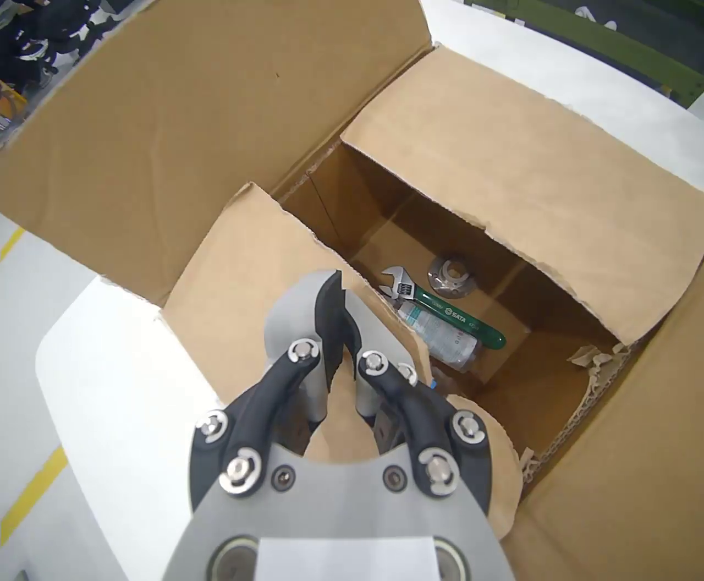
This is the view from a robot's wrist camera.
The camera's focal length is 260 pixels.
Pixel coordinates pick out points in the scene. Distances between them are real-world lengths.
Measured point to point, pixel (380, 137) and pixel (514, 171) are 9.5 cm apart.
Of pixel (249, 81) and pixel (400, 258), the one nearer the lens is pixel (249, 81).
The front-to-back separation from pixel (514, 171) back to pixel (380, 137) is 2.8 cm.
